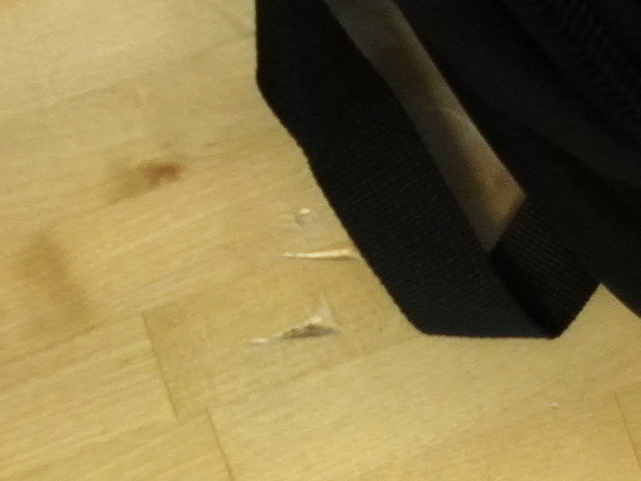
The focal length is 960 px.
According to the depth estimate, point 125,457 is 24 cm from the camera.
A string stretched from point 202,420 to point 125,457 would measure 2 cm.
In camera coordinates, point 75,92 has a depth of 25 cm.
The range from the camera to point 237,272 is 24 cm.
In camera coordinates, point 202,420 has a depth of 24 cm.
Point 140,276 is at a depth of 24 cm.
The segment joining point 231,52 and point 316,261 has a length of 6 cm.
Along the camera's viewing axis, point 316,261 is 24 cm out.
